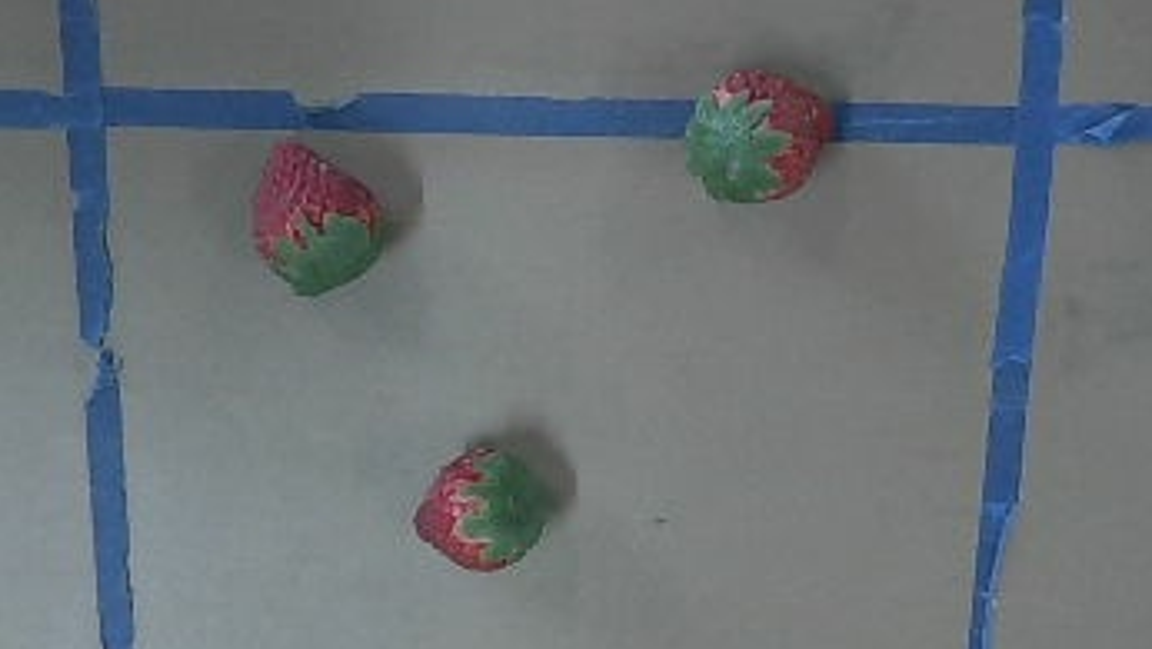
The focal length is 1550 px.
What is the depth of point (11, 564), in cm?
42.7
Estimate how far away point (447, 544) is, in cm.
39.4
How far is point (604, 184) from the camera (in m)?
0.398
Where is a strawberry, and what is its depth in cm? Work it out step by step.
Location: (317, 217)
Opposite edges: (258, 190), (372, 265)
Size in pixels = sqrt((372 - 258)^2 + (265 - 190)^2) = 136 px
Physical size ≈ 3.3 cm
Distance from the camera = focal length * physical size / size in pixels = 1550 * 3.3 / 136 = 37.6 cm
